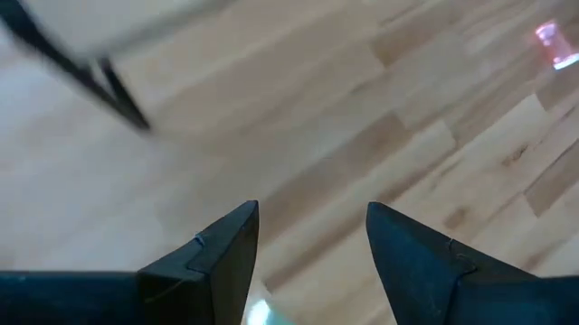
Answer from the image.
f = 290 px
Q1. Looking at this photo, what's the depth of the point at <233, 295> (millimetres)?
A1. 73 mm.

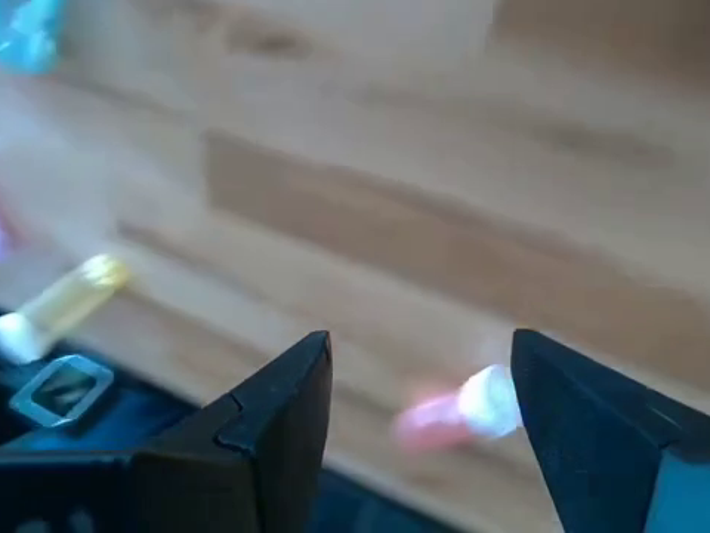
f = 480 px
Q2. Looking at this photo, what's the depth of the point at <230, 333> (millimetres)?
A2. 275 mm.

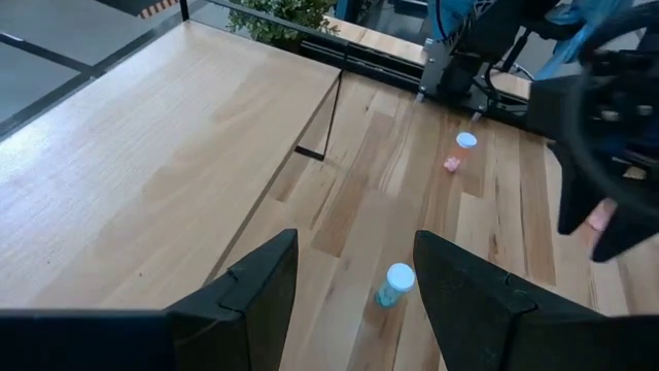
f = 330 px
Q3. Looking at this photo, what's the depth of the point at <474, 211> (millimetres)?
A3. 468 mm.

